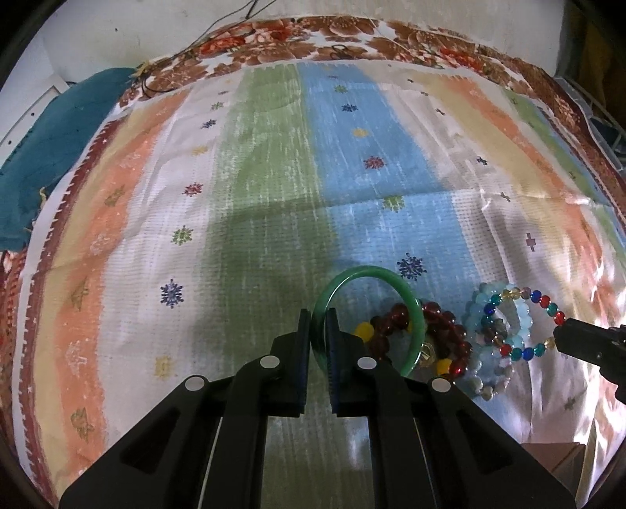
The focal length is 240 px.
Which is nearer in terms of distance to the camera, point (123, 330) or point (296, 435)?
point (296, 435)

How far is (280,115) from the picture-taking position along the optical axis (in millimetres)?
269

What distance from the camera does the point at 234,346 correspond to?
0.15 metres

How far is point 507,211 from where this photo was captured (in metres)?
0.19

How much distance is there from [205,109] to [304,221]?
0.28 meters

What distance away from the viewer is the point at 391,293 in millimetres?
166

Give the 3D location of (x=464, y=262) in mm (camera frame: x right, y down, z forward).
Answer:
(120, 3, 171)

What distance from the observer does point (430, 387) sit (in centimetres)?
6.3

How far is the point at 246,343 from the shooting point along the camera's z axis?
0.15m

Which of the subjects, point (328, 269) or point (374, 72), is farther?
point (374, 72)

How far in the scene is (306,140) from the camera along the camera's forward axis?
24.4 cm

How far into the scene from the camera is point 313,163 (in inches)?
8.89

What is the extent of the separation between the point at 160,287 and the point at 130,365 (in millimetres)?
71

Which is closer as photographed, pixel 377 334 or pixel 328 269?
pixel 377 334

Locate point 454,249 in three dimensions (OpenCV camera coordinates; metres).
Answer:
(0.114, -0.008, 0.176)

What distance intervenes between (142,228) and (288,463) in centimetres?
24.0

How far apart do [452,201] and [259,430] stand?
8.85 inches

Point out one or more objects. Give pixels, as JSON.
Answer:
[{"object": "wire rack", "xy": [602, 129]}, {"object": "green bangle", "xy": [367, 270]}, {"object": "teal cloth", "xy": [51, 156]}]
